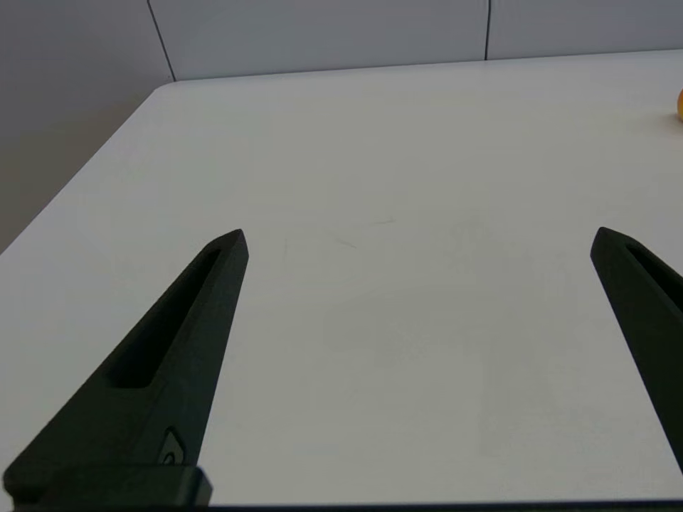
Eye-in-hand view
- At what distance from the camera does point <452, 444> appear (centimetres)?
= 19.9
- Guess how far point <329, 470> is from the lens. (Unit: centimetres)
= 19.9
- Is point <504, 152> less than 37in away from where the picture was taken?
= yes
